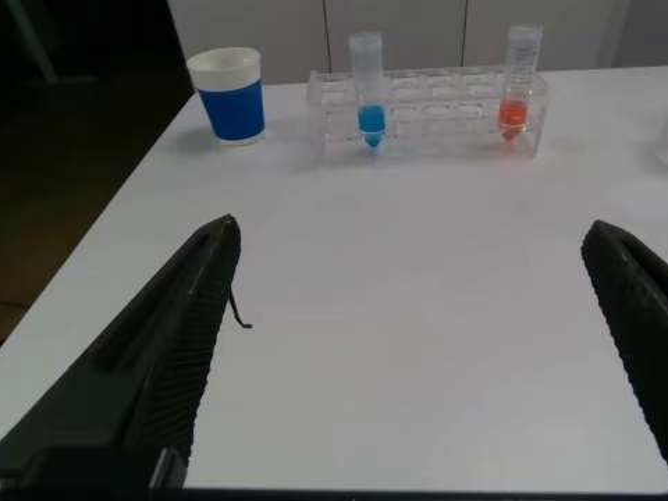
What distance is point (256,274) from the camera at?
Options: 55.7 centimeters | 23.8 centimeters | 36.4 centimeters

36.4 centimeters

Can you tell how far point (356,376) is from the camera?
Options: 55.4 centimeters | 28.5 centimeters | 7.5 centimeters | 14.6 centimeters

28.5 centimeters

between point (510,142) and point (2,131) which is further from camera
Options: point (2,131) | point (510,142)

point (2,131)

